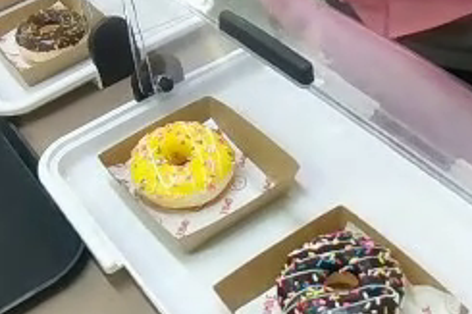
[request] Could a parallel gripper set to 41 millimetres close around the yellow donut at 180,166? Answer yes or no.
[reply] no
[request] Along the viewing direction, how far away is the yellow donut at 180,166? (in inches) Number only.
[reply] 24.1
